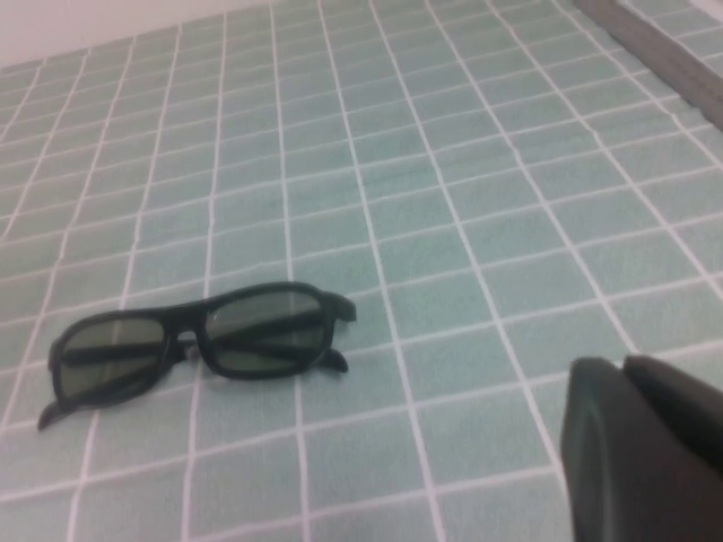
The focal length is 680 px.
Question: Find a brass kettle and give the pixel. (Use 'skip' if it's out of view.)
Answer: skip

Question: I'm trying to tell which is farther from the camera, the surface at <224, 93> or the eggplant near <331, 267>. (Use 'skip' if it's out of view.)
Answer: skip

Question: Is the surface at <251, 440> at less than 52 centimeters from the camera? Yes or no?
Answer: Yes

